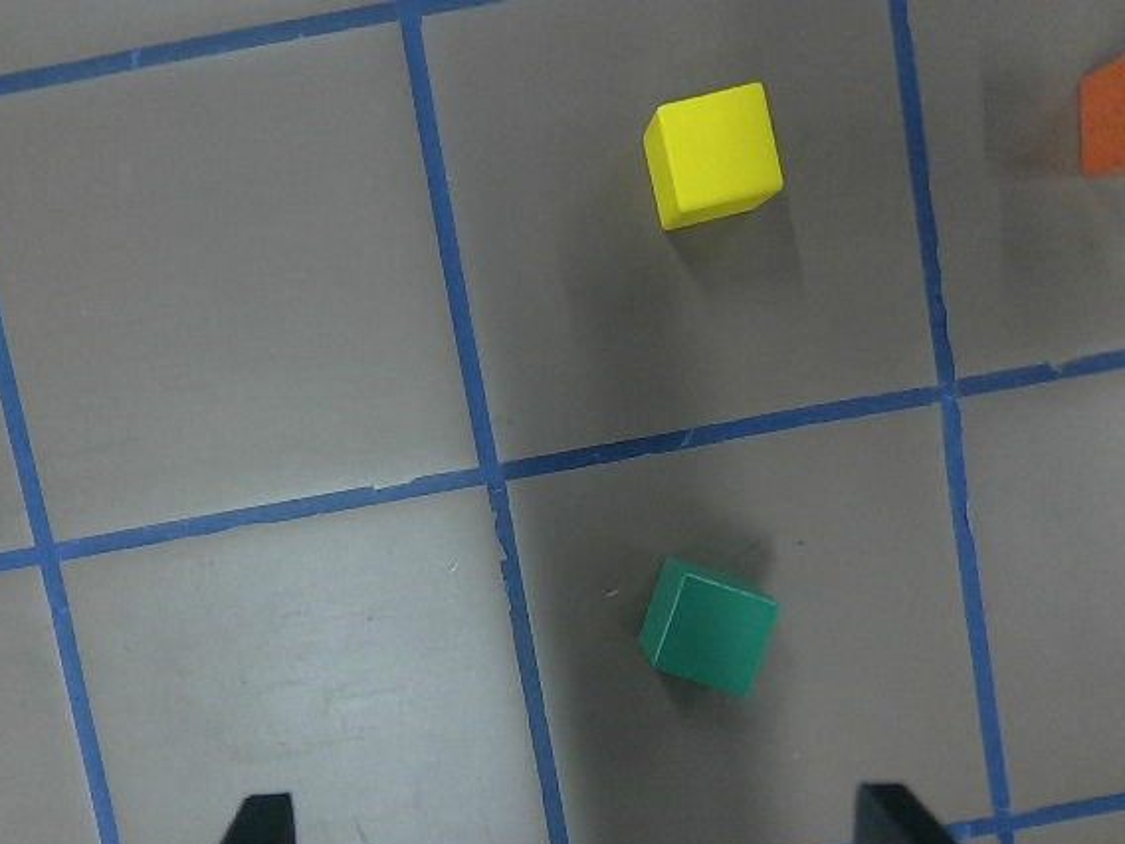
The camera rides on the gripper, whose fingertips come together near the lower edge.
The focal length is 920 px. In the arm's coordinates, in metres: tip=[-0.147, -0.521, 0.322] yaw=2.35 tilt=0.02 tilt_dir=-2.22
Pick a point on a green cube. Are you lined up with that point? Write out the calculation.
Green cube: pixel (710, 625)
Spot straight below the gripper: (522, 536)
Error right in the image: about 0.088 m
Error up in the image: about -0.036 m
Image right, in the arm's axes = (cos(yaw), sin(yaw)) = (cos(2.35), sin(2.35)) = (-0.703, 0.711)
Image up, in the arm's axes = (-sin(yaw), cos(yaw)) = (-0.711, -0.703)
Move = error right * image right + error up * image up = 0.088 * (-0.703, 0.711) + (-0.036) * (-0.711, -0.703) = (-0.036, 0.088) m
Goal = tip + move = (-0.147, -0.521) + (-0.036, 0.088) = (-0.183, -0.433) m
Distance to move = sqrt((-0.036)^2 + 0.088^2) = 0.095 m
Lined up (within 0.02 m)? 0.095 >= 0.02, so no
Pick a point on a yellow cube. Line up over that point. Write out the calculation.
Yellow cube: pixel (710, 143)
Spot straight below the gripper: (522, 536)
Error right in the image: about 0.085 m
Error up in the image: about 0.189 m
Image right, in the arm's axes = (cos(yaw), sin(yaw)) = (cos(2.35), sin(2.35)) = (-0.703, 0.711)
Image up, in the arm's axes = (-sin(yaw), cos(yaw)) = (-0.711, -0.703)
Move = error right * image right + error up * image up = 0.085 * (-0.703, 0.711) + 0.189 * (-0.711, -0.703) = (-0.194, -0.072) m
Goal = tip + move = (-0.147, -0.521) + (-0.194, -0.072) = (-0.341, -0.593) m
Distance to move = sqrt((-0.194)^2 + (-0.072)^2) = 0.207 m
Lined up before the move (within 0.02 m)? 0.207 >= 0.02, so no
